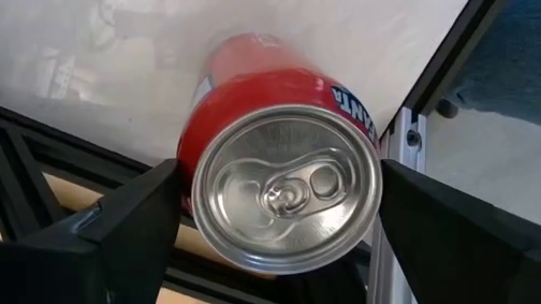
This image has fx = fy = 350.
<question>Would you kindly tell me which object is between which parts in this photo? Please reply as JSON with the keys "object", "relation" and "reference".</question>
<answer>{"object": "red can", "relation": "between", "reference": "two black gripper fingers"}</answer>
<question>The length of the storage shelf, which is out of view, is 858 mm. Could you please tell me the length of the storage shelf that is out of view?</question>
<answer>858 mm</answer>
<question>What distance is the red soda can at (281, 187) from the robot's fingertips?</question>
<answer>Approx. 15 mm</answer>
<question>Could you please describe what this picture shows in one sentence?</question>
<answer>A close-up view from above shows a red drink can with a silver top between two black gripper fingers, over a pale, shiny surface with black and silver frame pieces nearby.</answer>
